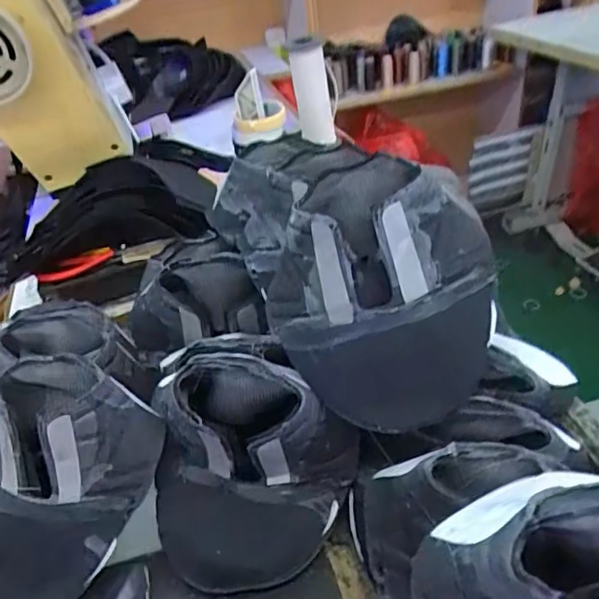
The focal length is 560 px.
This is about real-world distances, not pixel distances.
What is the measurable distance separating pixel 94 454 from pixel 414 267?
0.961ft

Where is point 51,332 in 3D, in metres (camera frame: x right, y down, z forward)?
(-0.235, 0.031, 0.534)

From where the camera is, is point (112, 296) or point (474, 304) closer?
point (474, 304)

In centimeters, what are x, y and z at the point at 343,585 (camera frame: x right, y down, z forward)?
(3.6, 23.3, 45.8)

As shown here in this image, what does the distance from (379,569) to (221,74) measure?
5.238 feet

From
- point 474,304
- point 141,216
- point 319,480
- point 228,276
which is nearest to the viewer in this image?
point 474,304

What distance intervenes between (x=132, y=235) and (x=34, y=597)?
52.2cm

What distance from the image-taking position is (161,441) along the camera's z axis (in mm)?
458

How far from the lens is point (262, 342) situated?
0.490 meters

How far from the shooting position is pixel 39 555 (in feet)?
1.455

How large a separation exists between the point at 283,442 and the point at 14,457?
8.71 inches

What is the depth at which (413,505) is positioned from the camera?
40.7cm

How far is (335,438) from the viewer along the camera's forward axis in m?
0.460

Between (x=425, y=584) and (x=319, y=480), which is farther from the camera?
(x=319, y=480)

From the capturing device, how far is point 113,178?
0.782m

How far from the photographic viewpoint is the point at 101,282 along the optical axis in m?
0.829

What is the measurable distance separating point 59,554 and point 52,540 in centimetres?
1.3

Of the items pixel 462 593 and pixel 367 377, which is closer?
pixel 462 593

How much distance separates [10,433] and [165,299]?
174 millimetres

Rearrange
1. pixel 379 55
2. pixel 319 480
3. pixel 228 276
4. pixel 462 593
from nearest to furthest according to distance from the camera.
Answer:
pixel 462 593 < pixel 319 480 < pixel 228 276 < pixel 379 55

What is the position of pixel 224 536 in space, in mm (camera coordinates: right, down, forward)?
(-60, 192, 457)

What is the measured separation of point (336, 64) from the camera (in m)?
2.652

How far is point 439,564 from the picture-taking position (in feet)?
1.181
